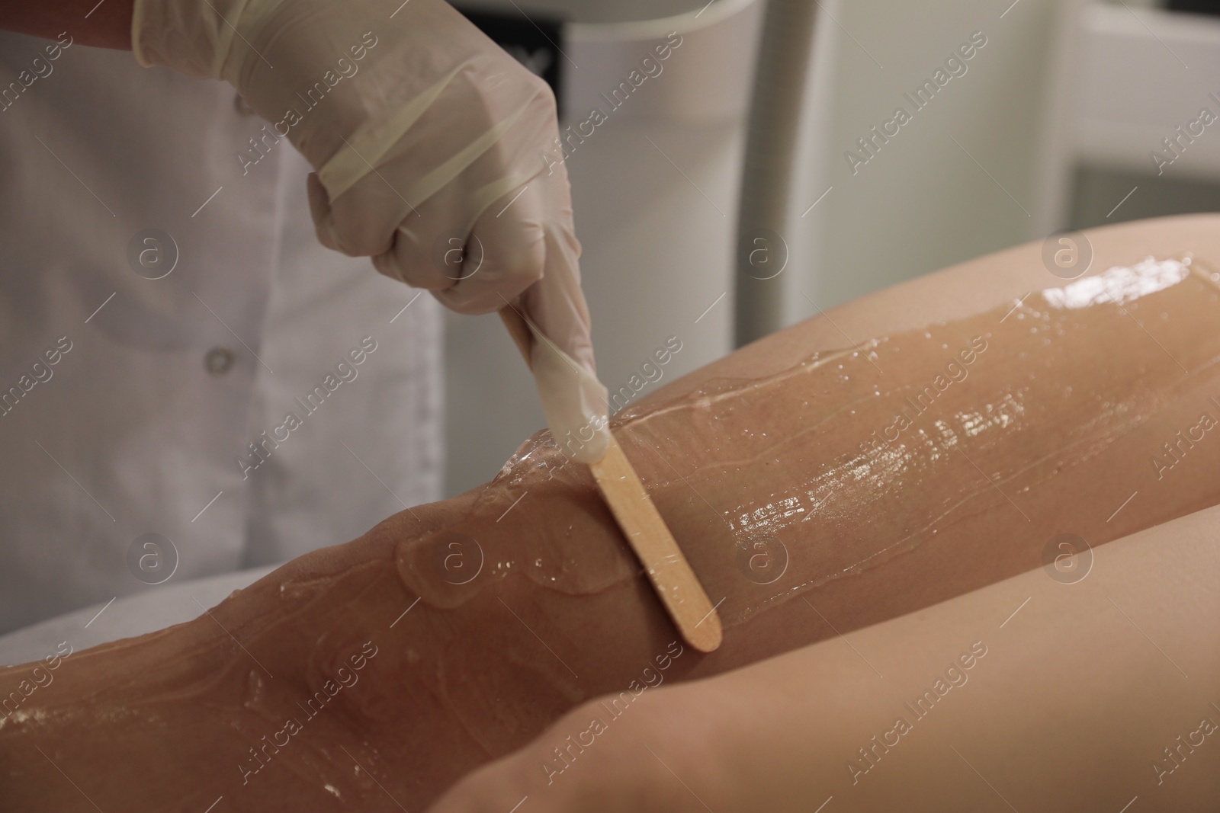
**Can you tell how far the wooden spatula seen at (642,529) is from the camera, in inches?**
16.7

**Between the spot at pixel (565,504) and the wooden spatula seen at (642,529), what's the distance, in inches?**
1.0

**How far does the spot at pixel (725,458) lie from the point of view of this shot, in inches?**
17.6

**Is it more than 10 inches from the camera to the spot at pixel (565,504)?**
yep

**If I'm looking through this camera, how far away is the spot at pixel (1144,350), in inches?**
18.3

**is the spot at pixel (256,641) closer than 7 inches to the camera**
nope

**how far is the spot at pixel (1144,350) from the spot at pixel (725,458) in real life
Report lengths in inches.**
6.0

